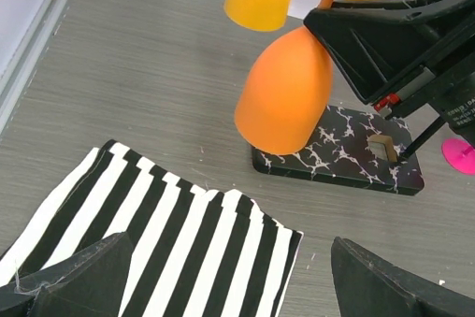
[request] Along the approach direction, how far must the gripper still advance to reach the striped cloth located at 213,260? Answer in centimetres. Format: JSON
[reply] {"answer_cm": 13.1}
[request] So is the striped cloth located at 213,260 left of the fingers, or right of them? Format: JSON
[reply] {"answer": "left"}
